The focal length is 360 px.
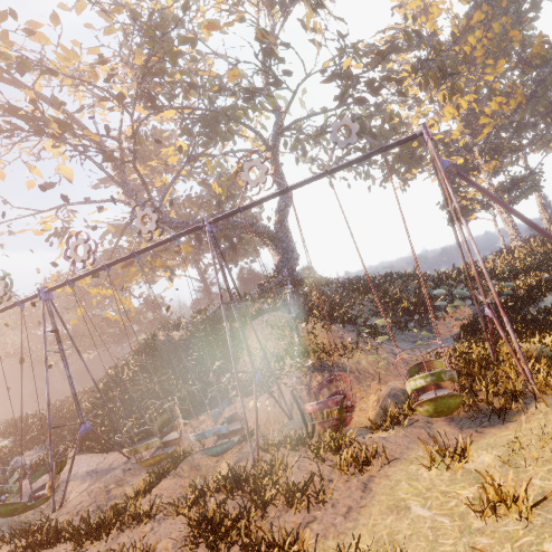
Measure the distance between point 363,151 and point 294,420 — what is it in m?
27.2

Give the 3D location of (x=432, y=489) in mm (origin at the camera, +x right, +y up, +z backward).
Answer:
(2253, -3072, -4842)

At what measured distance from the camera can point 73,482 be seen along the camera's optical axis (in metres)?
12.8

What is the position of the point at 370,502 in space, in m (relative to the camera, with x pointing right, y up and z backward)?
(1.41, -3.37, -5.09)

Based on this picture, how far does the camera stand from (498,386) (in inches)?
278

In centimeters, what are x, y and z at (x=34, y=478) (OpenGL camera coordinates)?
(-763, -647, -1172)

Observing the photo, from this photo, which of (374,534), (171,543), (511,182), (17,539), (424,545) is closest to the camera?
(424,545)

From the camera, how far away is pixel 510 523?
3754mm

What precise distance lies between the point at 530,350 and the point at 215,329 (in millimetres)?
14509

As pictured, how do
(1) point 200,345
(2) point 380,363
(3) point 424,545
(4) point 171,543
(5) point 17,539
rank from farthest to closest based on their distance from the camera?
1. (1) point 200,345
2. (2) point 380,363
3. (5) point 17,539
4. (4) point 171,543
5. (3) point 424,545

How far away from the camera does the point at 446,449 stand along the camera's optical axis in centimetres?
556

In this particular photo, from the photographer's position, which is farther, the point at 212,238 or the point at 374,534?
the point at 212,238

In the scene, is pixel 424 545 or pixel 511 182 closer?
pixel 424 545

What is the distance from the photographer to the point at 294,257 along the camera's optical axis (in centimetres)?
2507

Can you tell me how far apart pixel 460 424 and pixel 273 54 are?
19885 millimetres

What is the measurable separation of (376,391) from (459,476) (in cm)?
727

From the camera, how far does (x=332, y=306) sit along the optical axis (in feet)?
62.2

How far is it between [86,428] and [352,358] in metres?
9.39

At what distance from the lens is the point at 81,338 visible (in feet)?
164

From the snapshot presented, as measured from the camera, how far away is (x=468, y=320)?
1635 centimetres

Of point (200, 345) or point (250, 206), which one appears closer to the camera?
point (250, 206)

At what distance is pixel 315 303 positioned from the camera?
19.9 m

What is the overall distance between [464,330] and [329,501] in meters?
11.9
